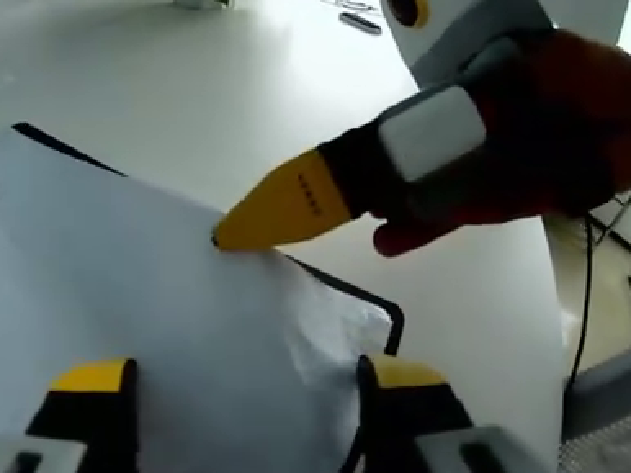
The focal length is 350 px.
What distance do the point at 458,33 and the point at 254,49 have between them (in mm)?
354

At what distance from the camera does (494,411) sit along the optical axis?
15.2cm

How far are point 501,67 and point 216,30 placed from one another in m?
0.478

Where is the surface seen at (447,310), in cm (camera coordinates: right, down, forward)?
(7.8, 4.4, 19.0)

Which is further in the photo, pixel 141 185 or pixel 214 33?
pixel 214 33

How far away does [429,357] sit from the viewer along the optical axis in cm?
16.6

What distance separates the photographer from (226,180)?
0.704 ft

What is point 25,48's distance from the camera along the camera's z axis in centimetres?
30.2

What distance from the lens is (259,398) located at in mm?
120

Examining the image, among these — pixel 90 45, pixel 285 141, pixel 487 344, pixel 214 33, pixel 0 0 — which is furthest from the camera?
pixel 0 0

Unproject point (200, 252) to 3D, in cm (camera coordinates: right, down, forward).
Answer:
(-5.5, 0.8, 15.8)

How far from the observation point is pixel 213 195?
202 millimetres

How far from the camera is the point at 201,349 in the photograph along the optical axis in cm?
12.8

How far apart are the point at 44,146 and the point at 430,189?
0.247m

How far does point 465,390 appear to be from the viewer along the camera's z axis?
0.517ft

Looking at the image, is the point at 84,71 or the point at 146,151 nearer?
the point at 146,151

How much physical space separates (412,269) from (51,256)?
0.201 meters

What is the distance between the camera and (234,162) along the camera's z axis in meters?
0.229

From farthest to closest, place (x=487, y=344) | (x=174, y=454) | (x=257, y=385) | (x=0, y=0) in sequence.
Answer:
1. (x=0, y=0)
2. (x=487, y=344)
3. (x=257, y=385)
4. (x=174, y=454)

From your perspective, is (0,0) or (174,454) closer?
(174,454)

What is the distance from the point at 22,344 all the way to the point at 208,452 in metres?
0.089

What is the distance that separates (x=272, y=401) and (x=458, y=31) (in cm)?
16.4

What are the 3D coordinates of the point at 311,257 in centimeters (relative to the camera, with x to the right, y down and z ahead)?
(-0.2, 1.2, 19.0)
